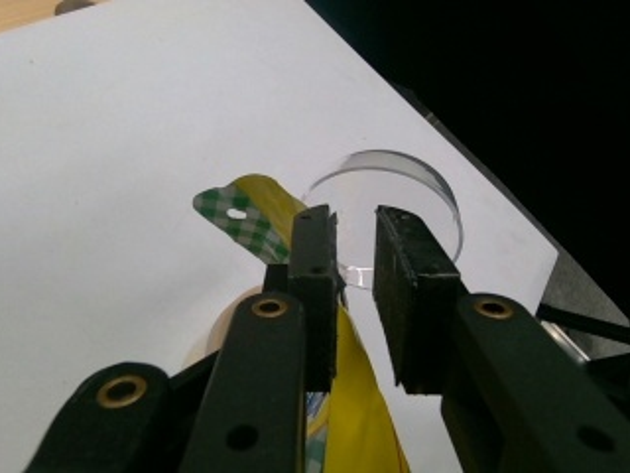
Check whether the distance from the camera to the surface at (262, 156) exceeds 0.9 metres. Nope
